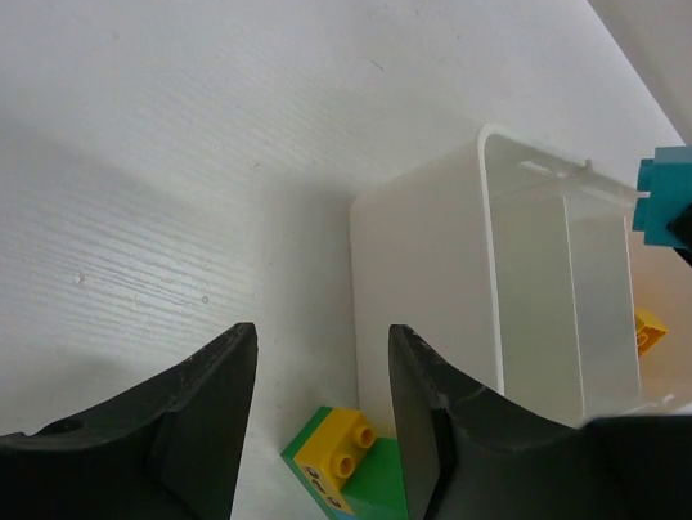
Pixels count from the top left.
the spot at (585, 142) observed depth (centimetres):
48.6
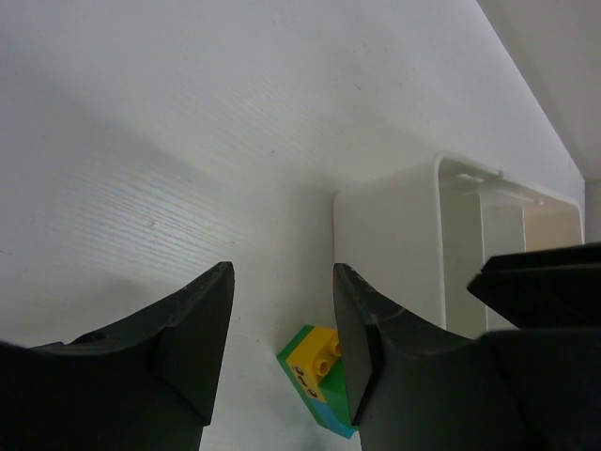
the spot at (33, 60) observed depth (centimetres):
16.2
